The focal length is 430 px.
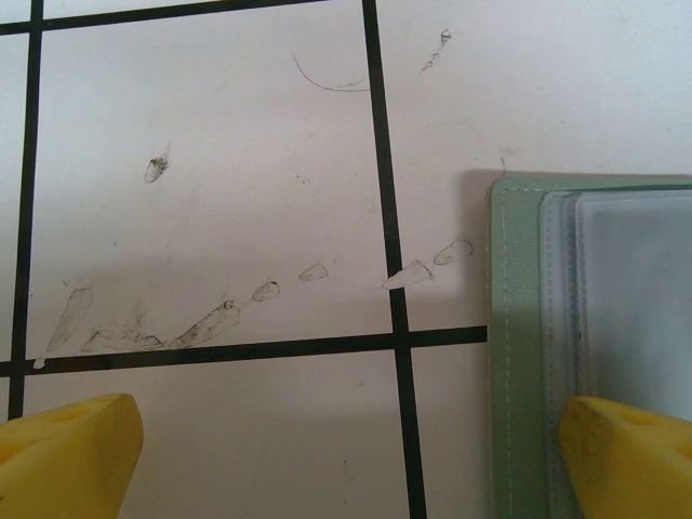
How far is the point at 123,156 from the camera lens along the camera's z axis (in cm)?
11.9

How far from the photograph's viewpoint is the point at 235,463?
103 millimetres

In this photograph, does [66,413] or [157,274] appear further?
[157,274]

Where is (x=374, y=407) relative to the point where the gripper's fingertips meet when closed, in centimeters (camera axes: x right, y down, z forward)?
(0.6, 0.1, 1.0)

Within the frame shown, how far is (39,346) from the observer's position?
11.1 centimetres

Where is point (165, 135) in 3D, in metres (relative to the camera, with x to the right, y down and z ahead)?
(-0.050, -0.035, 0.119)

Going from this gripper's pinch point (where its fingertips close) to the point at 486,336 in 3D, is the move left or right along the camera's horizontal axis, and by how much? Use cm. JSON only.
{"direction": "right", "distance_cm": 3.4}

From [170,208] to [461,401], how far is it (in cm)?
9.0

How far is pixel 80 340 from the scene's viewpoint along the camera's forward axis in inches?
4.35

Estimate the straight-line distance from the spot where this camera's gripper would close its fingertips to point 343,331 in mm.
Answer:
22

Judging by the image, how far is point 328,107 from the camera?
0.118 metres

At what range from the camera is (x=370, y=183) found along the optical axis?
0.113 m

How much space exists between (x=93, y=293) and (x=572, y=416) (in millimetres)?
120

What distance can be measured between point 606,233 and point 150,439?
12.5cm

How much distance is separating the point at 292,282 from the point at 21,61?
0.106 metres

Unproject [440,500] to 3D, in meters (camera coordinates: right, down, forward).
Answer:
(0.023, 0.056, 0.099)

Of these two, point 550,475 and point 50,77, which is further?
point 50,77

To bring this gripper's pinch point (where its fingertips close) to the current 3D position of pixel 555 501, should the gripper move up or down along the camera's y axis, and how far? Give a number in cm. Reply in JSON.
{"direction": "down", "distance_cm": 2.0}

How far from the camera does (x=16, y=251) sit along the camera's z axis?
116mm

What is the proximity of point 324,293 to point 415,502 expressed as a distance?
5.4 cm

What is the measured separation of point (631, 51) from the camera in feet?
0.379

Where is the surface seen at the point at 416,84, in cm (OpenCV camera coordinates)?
(2.0, -4.9, 11.7)

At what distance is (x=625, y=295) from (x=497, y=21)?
0.268 feet

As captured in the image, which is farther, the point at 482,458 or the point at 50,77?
the point at 50,77

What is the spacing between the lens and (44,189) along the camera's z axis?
11.8 centimetres
